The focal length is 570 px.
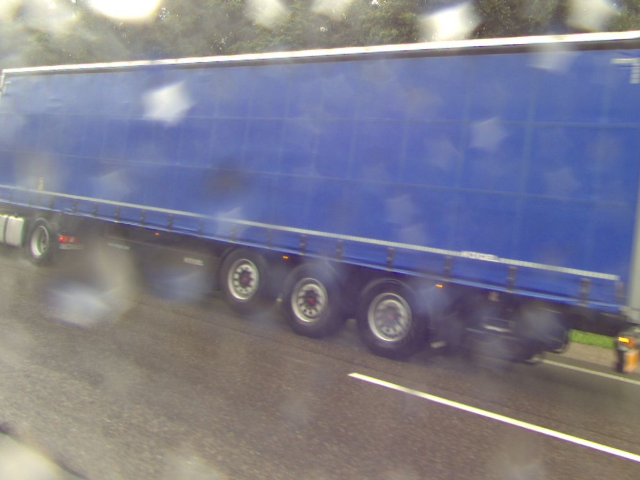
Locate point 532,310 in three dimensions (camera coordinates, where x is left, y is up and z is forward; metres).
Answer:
(-2.43, -0.78, 6.32)

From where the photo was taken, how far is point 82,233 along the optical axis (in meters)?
11.3

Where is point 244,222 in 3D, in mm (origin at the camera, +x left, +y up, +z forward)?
(1123, 251, 8769)

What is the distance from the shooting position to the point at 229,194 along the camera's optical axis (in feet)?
29.4

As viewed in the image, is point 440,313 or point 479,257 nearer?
point 479,257

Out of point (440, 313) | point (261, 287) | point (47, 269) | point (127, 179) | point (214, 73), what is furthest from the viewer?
point (47, 269)

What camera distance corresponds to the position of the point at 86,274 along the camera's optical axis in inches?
454

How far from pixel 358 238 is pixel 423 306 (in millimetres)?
1222

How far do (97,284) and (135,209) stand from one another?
1.49 metres

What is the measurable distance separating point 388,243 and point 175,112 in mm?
4753

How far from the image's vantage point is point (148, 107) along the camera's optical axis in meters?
10.3

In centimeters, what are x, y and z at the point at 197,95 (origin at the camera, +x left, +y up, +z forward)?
(201, 231, 967)

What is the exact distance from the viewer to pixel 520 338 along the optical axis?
6.10 m

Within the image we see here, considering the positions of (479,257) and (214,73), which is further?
(214,73)

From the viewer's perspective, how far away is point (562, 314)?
6208 mm

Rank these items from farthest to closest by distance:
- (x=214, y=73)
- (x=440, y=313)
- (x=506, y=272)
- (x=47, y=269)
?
(x=47, y=269), (x=214, y=73), (x=440, y=313), (x=506, y=272)

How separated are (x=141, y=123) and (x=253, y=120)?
2631mm

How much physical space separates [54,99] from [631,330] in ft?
37.2

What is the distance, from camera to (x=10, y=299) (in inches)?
324

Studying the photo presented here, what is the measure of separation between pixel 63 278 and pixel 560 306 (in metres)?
8.77

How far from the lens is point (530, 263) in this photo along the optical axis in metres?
6.18

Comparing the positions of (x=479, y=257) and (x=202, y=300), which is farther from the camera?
(x=202, y=300)

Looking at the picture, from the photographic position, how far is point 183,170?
968 cm
